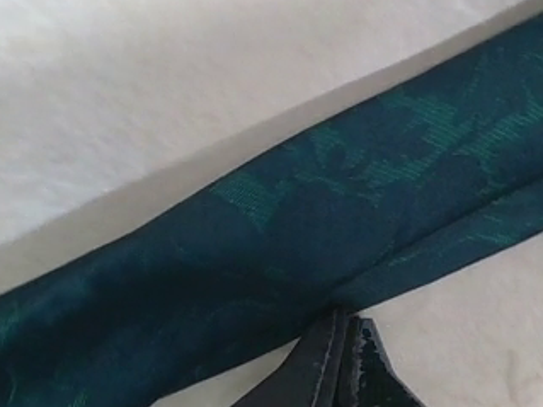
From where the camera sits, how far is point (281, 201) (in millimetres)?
135

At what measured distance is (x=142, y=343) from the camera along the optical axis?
14.4 centimetres

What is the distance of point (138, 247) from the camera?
0.139 meters

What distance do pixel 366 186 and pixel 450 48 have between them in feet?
0.110

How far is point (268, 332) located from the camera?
0.480ft

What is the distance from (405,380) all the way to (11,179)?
0.096 meters

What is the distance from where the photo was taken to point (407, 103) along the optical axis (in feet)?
0.434

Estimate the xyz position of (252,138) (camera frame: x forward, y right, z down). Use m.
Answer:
(0.138, -0.003, -0.013)

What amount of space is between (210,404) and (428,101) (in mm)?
84

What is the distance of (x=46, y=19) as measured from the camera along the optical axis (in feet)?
0.429

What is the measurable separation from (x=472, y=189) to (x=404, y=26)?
0.120 feet

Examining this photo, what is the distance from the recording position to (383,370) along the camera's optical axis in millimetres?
106

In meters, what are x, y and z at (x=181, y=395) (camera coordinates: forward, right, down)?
(0.154, -0.020, 0.044)

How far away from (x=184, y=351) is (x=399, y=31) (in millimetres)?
80

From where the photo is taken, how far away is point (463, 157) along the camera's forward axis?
0.435 feet

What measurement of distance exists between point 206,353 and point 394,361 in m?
0.044

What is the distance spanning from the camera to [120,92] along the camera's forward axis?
0.442 ft

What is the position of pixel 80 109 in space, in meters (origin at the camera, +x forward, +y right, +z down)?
(0.135, -0.036, -0.018)
